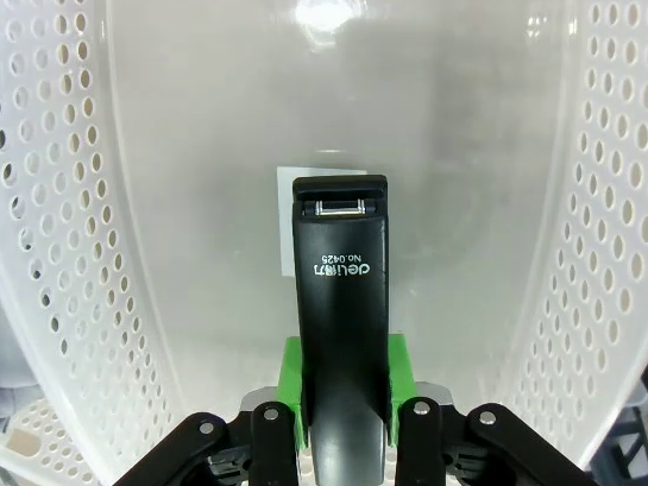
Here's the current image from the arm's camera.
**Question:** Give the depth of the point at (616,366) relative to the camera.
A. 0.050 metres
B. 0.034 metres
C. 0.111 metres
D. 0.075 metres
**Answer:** C. 0.111 metres

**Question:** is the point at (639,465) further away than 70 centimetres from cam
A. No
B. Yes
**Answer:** B. Yes

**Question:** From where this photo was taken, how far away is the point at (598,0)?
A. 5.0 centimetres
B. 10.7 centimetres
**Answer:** B. 10.7 centimetres

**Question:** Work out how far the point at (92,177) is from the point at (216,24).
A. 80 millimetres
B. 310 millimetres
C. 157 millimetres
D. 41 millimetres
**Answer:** A. 80 millimetres

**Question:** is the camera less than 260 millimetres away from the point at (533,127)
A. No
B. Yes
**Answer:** B. Yes

